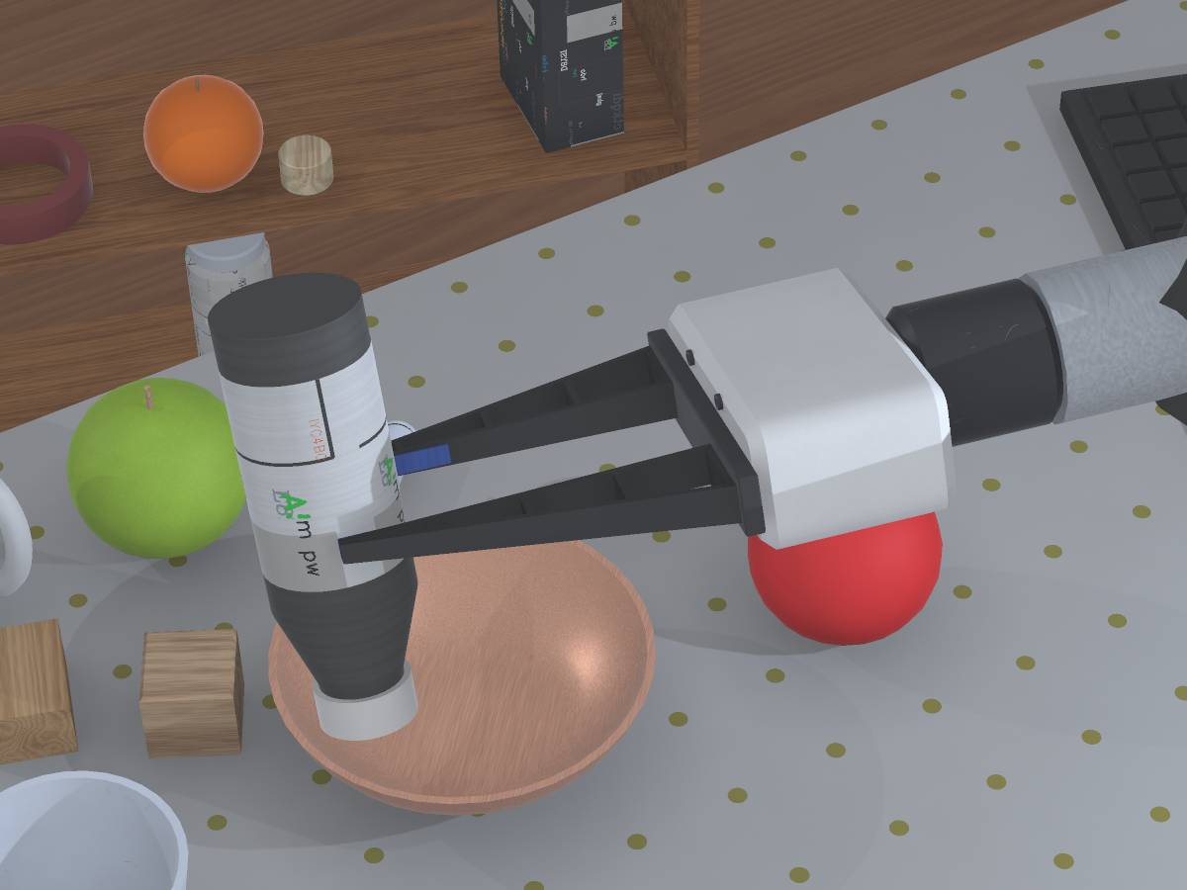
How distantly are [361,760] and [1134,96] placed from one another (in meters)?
0.491

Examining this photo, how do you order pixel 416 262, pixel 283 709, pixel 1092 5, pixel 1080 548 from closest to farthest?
pixel 283 709, pixel 1080 548, pixel 416 262, pixel 1092 5

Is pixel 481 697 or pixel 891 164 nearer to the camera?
pixel 481 697

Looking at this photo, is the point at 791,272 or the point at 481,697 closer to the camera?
the point at 481,697

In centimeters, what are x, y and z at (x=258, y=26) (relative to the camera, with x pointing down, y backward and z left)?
(-36.1, -288.7, 28.8)

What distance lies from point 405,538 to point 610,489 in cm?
6.2

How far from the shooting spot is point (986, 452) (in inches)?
52.89

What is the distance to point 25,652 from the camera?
124.3 centimetres

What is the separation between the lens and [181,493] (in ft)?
4.157

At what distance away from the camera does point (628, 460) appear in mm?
1344

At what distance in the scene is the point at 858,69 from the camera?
9.284 ft

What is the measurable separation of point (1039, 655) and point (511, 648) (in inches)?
7.83

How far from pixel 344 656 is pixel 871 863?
0.291 meters

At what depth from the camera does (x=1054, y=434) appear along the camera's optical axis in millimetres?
1350

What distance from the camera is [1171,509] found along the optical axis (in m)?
1.319

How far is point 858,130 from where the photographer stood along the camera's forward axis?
1489mm

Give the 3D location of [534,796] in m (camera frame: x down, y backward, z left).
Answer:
(0.124, -1.180, 0.021)

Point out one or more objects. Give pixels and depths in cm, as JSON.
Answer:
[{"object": "block", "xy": [192, 693], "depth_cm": 121.4}]
